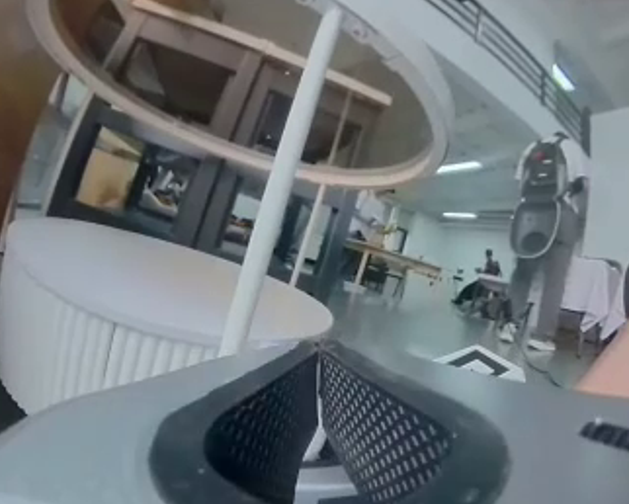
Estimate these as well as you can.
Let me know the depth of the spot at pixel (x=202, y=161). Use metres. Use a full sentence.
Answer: The distance from the camera to the spot at pixel (x=202, y=161) is 0.671 metres.
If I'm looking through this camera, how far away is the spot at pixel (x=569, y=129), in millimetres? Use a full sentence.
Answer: The distance from the camera to the spot at pixel (x=569, y=129) is 3654 millimetres.
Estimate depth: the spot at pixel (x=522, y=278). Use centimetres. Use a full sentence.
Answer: Measured from the camera, the spot at pixel (x=522, y=278) is 176.4 centimetres away.
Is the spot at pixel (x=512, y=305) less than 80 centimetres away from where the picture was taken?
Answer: nope
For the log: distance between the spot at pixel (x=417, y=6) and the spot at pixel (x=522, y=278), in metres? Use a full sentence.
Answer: The spot at pixel (x=522, y=278) lies at a distance from the spot at pixel (x=417, y=6) of about 2.494 metres.
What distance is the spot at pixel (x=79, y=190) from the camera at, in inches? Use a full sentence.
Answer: In this image, the depth of the spot at pixel (x=79, y=190) is roughly 23.7 inches.
